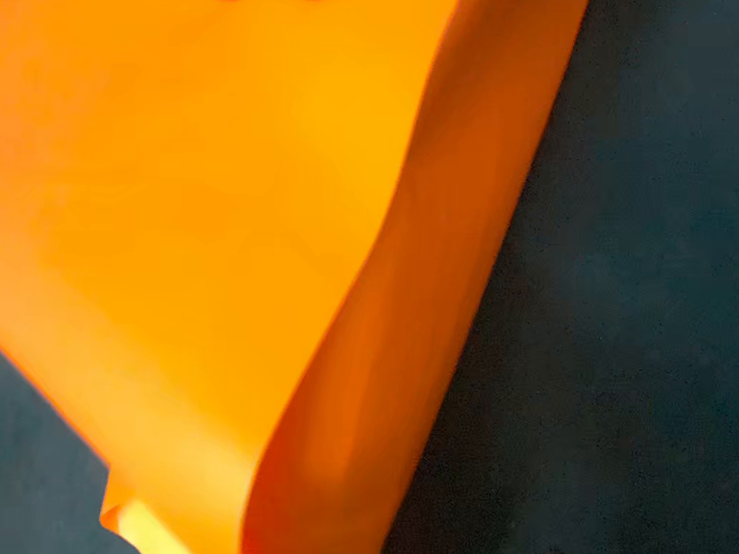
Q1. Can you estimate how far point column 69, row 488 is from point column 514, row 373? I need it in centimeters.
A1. Estimated: 17 centimeters.

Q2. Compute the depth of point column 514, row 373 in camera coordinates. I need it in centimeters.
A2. Around 12 centimeters.

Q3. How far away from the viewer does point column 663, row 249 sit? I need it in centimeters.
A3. About 12 centimeters.

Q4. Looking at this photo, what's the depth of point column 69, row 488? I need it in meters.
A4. Estimated at 0.18 meters.

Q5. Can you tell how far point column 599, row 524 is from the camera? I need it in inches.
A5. Around 4 inches.

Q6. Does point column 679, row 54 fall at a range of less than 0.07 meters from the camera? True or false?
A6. False.

